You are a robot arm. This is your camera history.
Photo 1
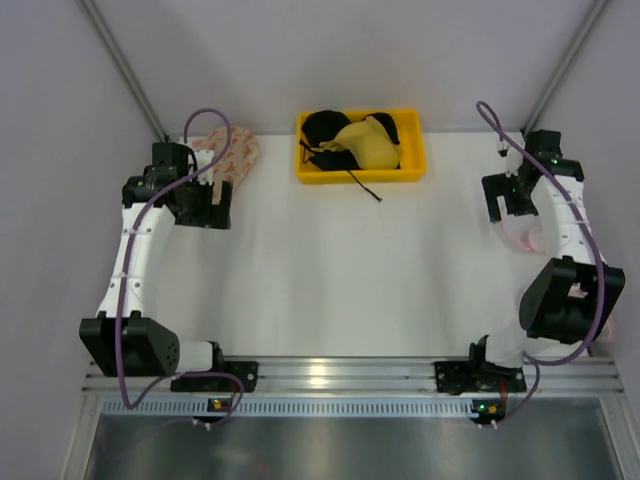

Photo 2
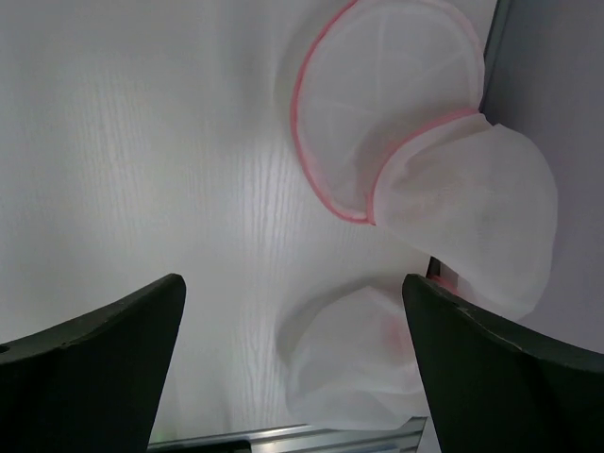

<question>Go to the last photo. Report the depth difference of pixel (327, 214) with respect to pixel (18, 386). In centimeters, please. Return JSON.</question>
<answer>{"estimate_cm": 24.8}</answer>
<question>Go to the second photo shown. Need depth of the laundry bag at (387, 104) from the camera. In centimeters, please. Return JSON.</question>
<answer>{"estimate_cm": 27.8}</answer>
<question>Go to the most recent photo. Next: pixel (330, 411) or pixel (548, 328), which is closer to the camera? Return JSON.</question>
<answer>{"estimate": "pixel (548, 328)"}</answer>
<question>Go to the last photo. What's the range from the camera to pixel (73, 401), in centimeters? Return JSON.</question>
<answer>{"estimate_cm": 7.5}</answer>
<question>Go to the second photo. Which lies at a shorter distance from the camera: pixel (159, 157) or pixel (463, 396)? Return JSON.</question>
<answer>{"estimate": "pixel (463, 396)"}</answer>
